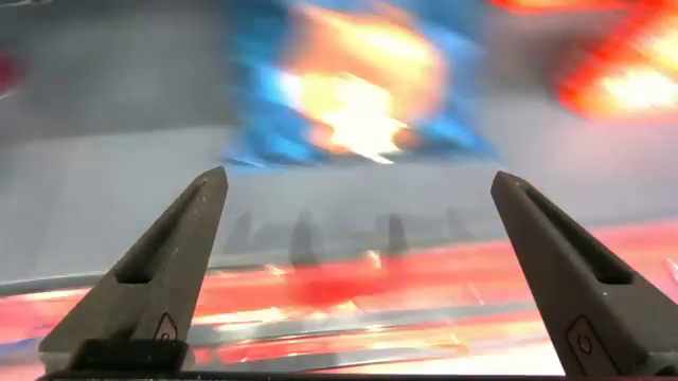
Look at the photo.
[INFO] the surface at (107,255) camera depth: 24 cm
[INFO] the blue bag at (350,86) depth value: 23 cm
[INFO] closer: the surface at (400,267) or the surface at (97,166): the surface at (400,267)
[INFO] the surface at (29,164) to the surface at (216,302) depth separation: 5 cm
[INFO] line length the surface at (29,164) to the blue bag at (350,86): 27 cm
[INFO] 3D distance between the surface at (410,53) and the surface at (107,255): 24 cm
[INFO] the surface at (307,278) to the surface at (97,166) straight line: 20 cm
